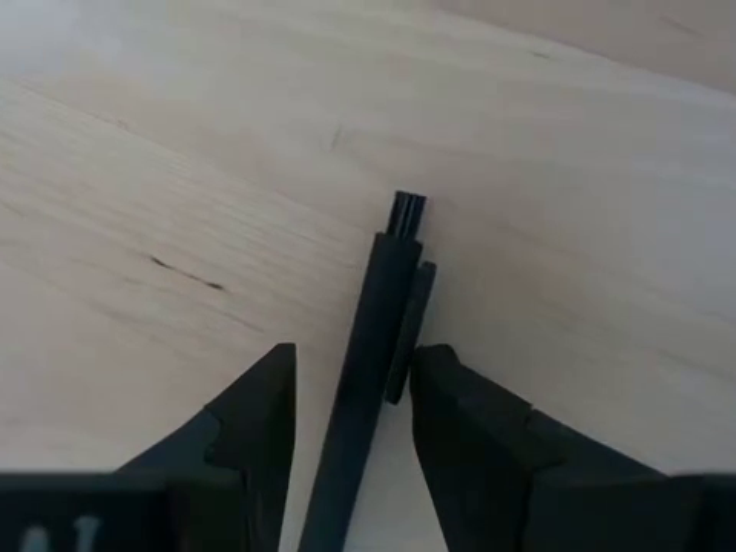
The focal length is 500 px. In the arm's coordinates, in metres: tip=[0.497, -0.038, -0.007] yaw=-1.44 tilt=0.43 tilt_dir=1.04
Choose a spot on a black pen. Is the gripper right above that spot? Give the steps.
Black pen: pixel (370, 345)
Where the gripper would land: (363, 359)
Gap right in the picture ≈ 0.003 m
Gap up in the picture ≈ 0.005 m
Picture right, in the arm's axes = (cos(yaw), sin(yaw)) = (cos(-1.44), sin(-1.44)) = (0.130, -0.991)
Picture up, in the arm's axes = (-sin(yaw), cos(yaw)) = (0.991, 0.130)
Move = gap right × picture right + gap up × picture up = 0.003 × (0.130, -0.991) + 0.005 × (0.991, 0.130) = (0.005, -0.002) m
Target = tip + move = (0.497, -0.038) + (0.005, -0.002) = (0.502, -0.040) m
Distance to move = √(0.005² + (-0.002)²) = 0.005 m
Lined up (within 0.02 m)? 0.005 < 0.02, so yes
